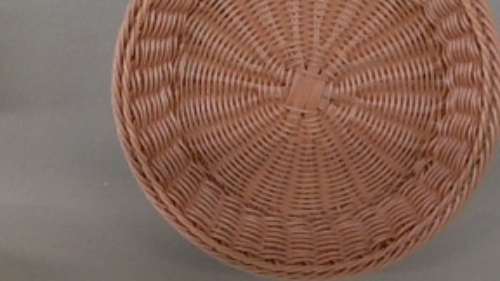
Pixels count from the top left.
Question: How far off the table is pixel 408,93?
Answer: 0.015 m

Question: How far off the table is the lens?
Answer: 0.558 m

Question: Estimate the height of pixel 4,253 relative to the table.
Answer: 0.000 m

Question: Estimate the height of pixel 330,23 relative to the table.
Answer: 0.015 m

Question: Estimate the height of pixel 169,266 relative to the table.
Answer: 0.000 m

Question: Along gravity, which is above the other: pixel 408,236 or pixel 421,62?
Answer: Pixel 408,236

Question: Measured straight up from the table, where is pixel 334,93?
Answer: 0.015 m

